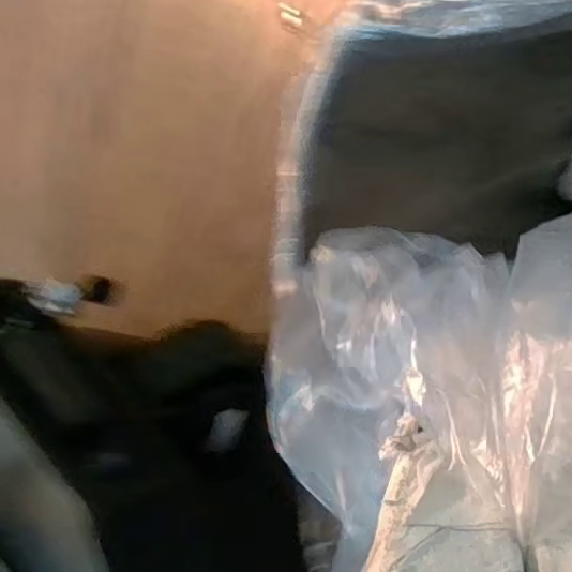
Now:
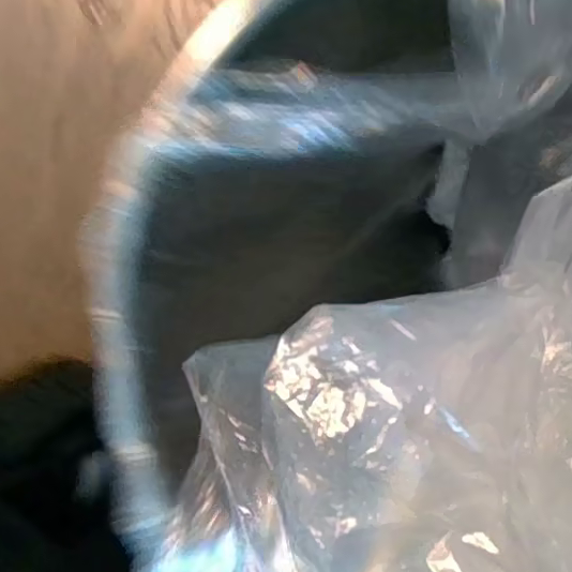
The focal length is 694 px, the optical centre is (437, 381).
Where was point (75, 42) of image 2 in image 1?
[271, 48]
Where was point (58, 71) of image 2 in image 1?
[253, 72]
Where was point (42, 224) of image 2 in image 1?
[219, 204]
